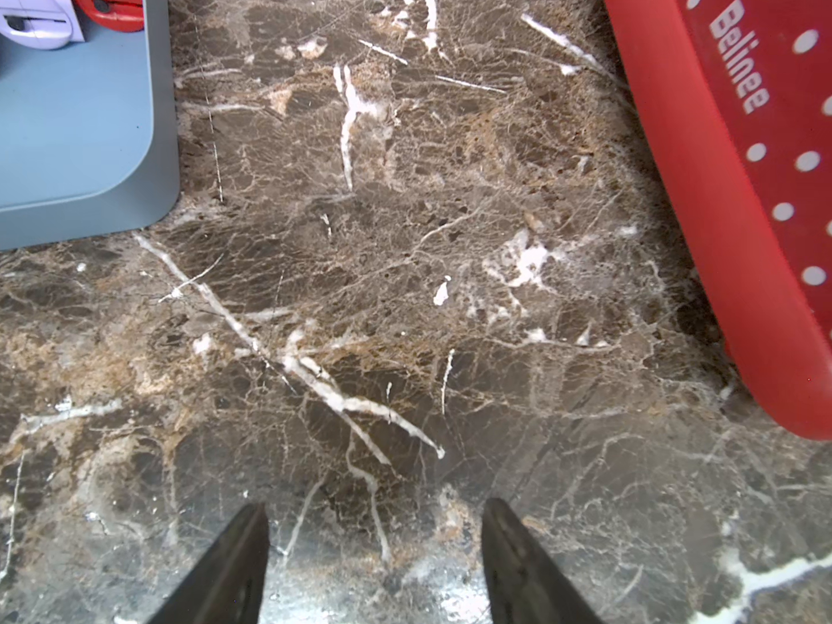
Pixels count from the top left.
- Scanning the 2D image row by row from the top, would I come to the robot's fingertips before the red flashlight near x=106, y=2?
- No
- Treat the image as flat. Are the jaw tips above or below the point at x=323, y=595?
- Above
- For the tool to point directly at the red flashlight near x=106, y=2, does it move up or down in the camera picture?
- Up
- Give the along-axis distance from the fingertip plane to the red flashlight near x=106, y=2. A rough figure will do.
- 169 mm
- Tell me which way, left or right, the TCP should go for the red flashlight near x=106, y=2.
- Left
